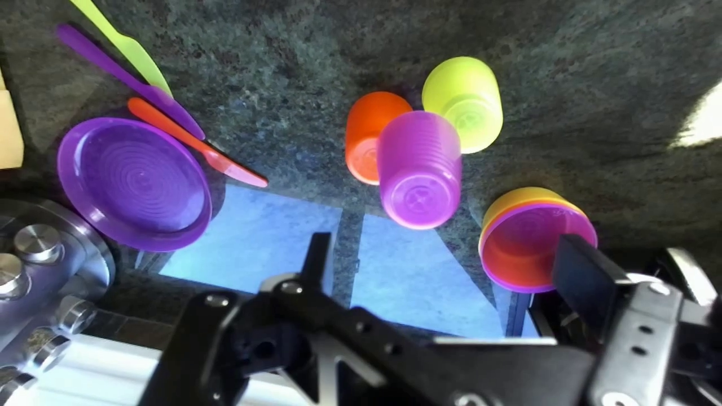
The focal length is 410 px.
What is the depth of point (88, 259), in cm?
55.9
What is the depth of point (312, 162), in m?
0.481
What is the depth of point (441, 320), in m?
0.605
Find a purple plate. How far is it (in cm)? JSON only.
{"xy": [135, 184], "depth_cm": 51.4}
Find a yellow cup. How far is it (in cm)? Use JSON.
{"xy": [460, 91], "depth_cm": 35.0}
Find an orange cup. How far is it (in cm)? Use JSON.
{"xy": [366, 129], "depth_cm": 37.3}
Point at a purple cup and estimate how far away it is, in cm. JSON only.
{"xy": [419, 163], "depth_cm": 28.7}
